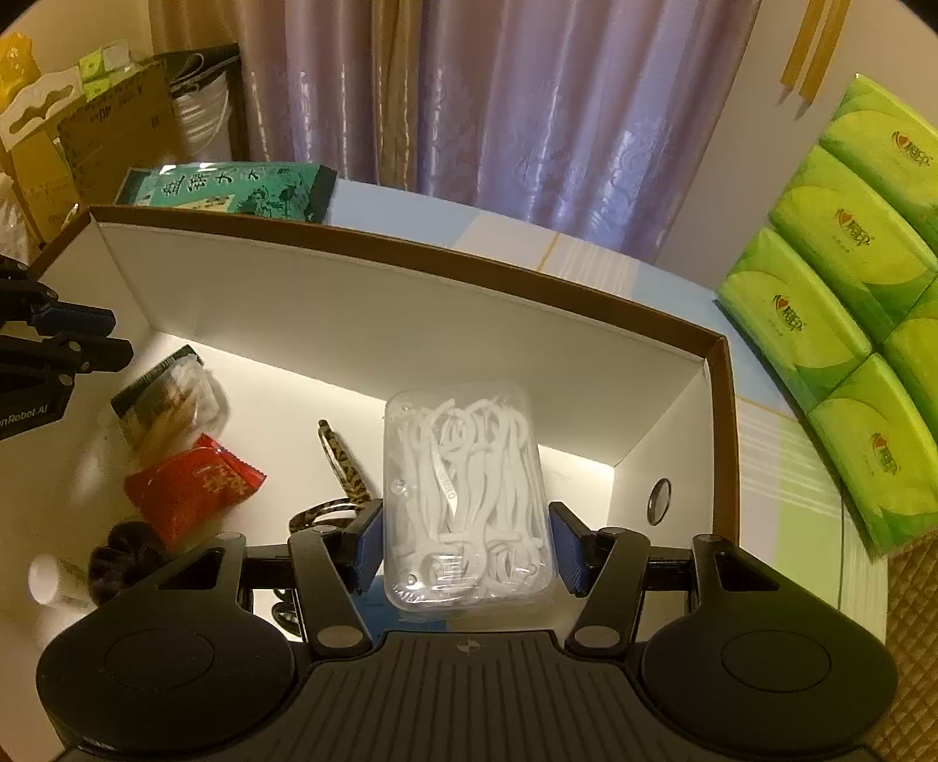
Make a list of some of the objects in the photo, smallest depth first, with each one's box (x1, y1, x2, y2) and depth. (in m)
black scrunchie: [88, 521, 172, 606]; 0.156 m
red candy packet: [124, 434, 266, 549]; 0.180 m
clear plastic snack packet: [120, 353, 229, 467]; 0.211 m
green tissue pack: [718, 228, 872, 411]; 0.247 m
dark green package: [115, 162, 336, 223]; 0.324 m
purple curtain: [237, 0, 759, 260]; 0.921 m

